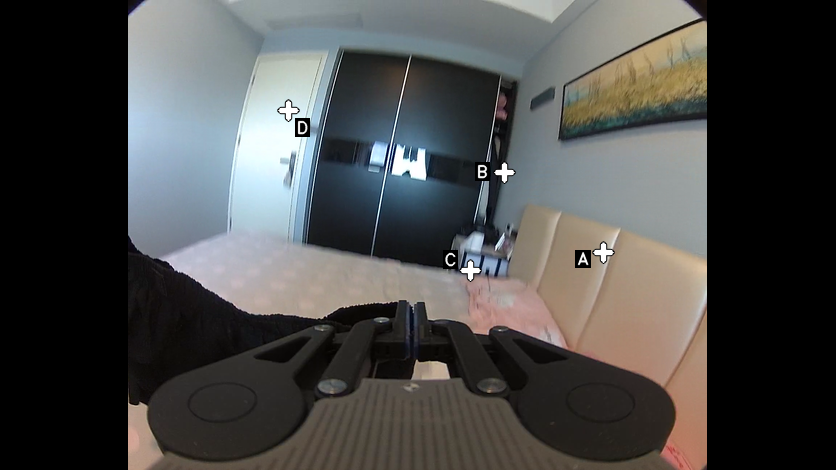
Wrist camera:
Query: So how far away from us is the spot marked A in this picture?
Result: 0.86 m
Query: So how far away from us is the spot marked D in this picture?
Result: 2.27 m
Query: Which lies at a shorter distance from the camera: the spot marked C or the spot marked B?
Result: The spot marked C
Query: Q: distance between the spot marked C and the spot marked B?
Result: 1.18 m
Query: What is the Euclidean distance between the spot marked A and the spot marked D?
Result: 2.79 m
